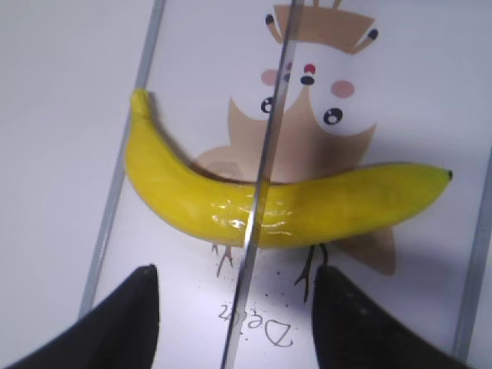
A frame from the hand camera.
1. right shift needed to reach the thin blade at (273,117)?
Yep
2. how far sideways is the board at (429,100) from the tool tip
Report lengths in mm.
Right: 118 millimeters
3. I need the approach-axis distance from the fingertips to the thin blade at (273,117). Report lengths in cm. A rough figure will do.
16 centimeters
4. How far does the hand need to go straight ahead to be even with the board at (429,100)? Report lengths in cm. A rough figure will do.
15 centimeters
